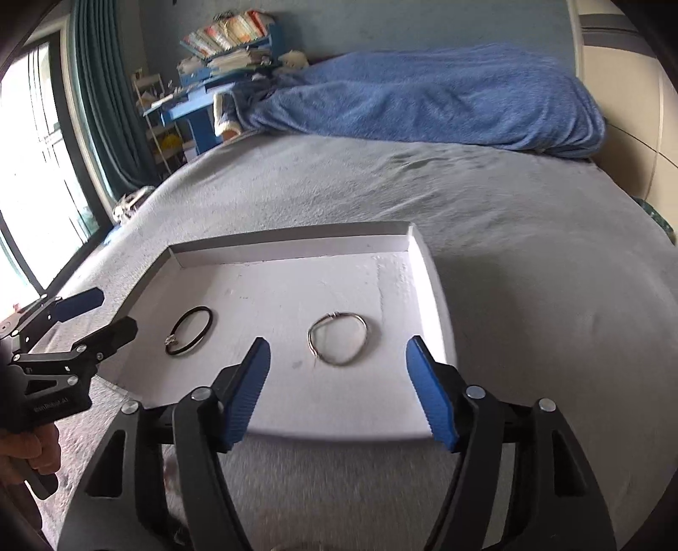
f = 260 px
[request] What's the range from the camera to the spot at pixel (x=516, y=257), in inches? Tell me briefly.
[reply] The depth of the spot at pixel (x=516, y=257) is 9.4 in.
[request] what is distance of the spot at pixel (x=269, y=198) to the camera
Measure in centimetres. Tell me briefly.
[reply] In camera coordinates, the spot at pixel (x=269, y=198) has a depth of 41.8 cm.
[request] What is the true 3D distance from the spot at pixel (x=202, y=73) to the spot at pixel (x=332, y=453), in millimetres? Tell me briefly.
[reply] From the spot at pixel (x=202, y=73) to the spot at pixel (x=332, y=453) it is 1971 mm.
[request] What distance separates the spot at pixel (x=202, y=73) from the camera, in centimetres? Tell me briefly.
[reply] The z-distance from the camera to the spot at pixel (x=202, y=73) is 114.6 cm.
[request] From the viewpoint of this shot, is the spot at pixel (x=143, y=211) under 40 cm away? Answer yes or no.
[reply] No
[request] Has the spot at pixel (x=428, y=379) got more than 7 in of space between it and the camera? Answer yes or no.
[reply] No
